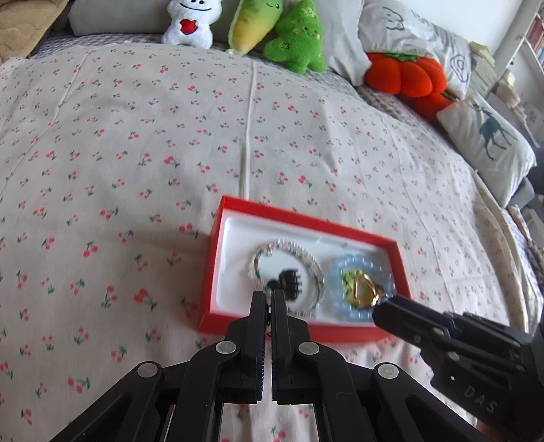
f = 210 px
<question>Range to the orange pumpkin cushion at (408, 77)?</question>
<answer>Approximately 0.613 metres</answer>
<question>Judging by depth only, is the spot at pixel (420, 181) nearer to the viewer than the red box at (302, 219)?</question>
<answer>No</answer>
<question>From this vantage point, how far off is the spot at pixel (121, 217)?</question>
<answer>Approximately 0.199 metres</answer>
